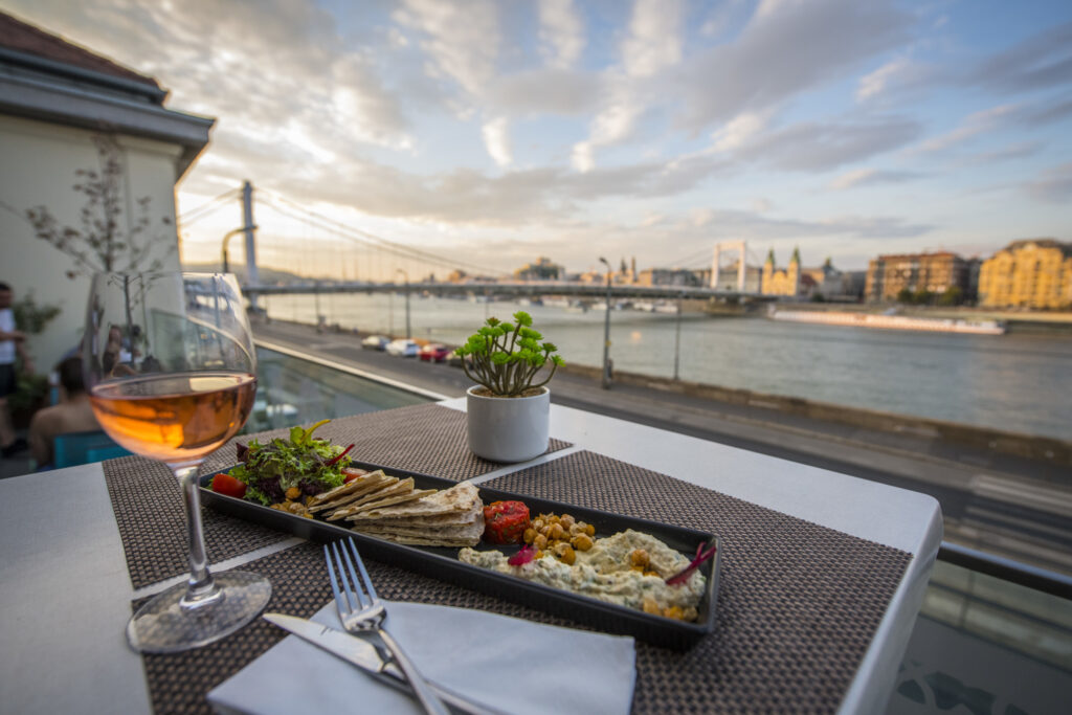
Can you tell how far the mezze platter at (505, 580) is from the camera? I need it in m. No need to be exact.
~0.32 metres.
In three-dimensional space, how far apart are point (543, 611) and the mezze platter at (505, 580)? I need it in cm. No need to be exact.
~3 centimetres.
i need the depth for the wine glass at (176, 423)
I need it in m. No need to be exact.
~0.32 metres.
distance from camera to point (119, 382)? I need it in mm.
~314 millimetres.
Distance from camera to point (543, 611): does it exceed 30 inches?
No.
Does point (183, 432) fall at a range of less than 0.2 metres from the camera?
No.
